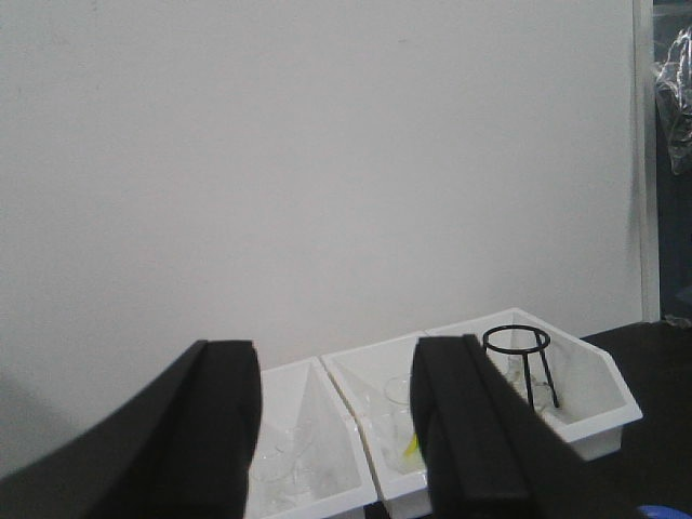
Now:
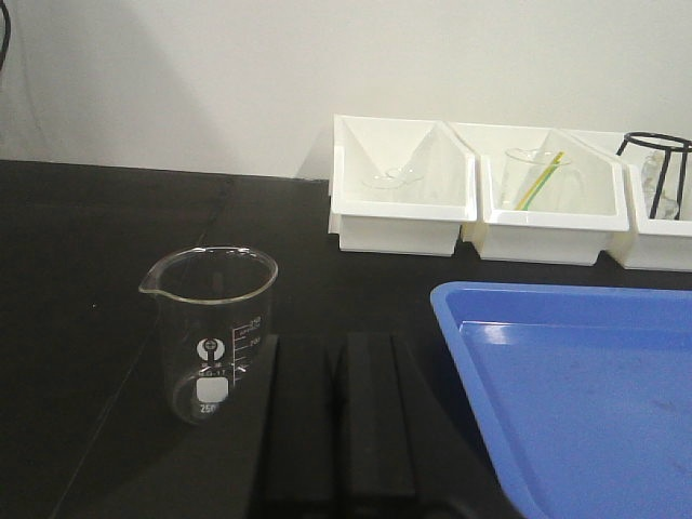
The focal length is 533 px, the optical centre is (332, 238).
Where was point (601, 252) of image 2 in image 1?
hidden
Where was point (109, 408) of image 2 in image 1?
out of view
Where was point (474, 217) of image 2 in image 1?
[375, 498]
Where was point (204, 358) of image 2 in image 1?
out of view
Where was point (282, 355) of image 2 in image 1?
on the gripper
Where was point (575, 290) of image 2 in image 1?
out of view
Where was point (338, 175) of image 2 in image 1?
hidden
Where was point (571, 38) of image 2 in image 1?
[406, 245]
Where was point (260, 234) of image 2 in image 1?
out of view
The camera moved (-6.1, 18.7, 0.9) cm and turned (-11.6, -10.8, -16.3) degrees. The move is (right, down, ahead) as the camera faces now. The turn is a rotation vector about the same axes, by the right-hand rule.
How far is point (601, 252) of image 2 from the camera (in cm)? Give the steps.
In image 1: hidden, so can't triangulate
Estimated depth ≈ 63.3 cm
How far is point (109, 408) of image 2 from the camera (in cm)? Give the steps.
In image 1: out of view, so can't triangulate
Estimated depth ≈ 35.6 cm
